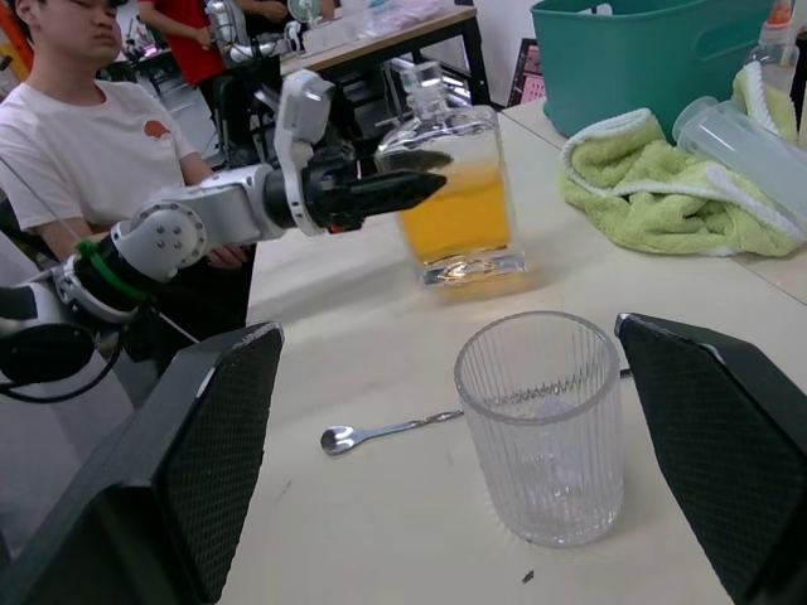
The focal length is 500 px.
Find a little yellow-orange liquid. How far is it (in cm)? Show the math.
Pixel: (460, 221)
Opposite edges: (403, 225), (506, 202)
Size in the image = sqrt((506 - 403)**2 + (225 - 202)**2) = 106 px
Physical size ~ 8.3 cm
Distance from the camera = focal length * physical size / size in the image = 500 * 8.3 / 106 = 39.2 cm
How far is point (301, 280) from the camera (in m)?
0.513
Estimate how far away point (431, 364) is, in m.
0.361
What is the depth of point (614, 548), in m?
0.229
